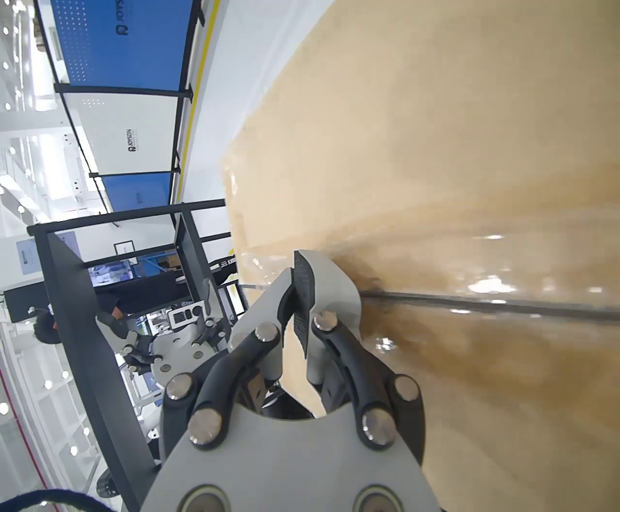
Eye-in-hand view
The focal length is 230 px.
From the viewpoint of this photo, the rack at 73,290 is 61.3 centimeters away.
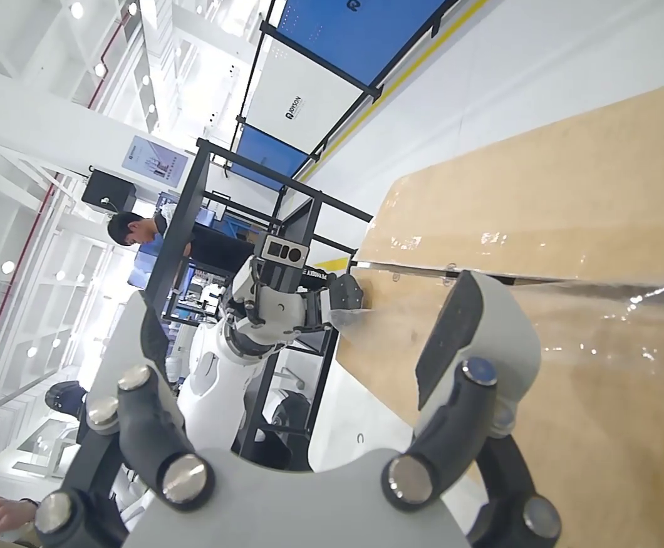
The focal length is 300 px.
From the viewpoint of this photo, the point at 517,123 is 117.5 centimeters away.
